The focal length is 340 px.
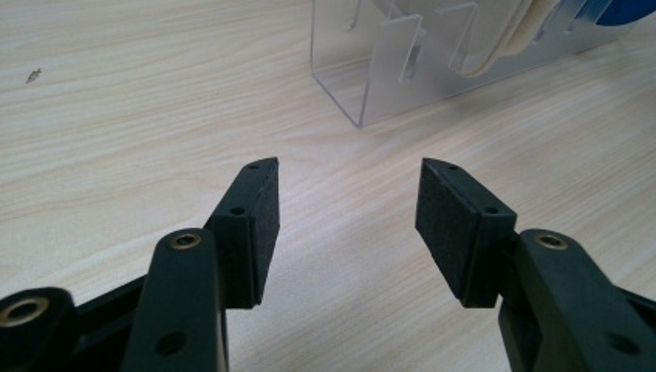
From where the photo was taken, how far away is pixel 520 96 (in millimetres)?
248

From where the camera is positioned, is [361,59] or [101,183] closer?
[101,183]

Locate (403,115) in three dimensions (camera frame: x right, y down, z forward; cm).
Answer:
(5.0, -4.7, 22.4)

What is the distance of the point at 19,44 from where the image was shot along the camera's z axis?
0.784 ft

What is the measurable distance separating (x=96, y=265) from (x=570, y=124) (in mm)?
294

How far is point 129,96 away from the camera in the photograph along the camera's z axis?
214 mm

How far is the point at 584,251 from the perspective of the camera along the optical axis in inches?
2.69

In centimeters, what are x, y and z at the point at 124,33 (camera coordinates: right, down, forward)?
(-15.7, -11.8, 25.7)

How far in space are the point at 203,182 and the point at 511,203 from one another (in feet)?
0.555

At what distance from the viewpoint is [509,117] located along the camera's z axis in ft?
0.763

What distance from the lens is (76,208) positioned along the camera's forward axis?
0.163 m

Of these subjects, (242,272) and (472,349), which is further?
(472,349)

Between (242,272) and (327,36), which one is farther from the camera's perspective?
(327,36)

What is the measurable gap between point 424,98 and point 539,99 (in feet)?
0.312

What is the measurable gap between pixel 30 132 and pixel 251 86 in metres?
0.130

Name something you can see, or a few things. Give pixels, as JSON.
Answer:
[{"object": "clear stand", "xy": [379, 70]}]

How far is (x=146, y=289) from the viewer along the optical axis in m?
0.059

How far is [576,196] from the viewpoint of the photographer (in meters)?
0.193
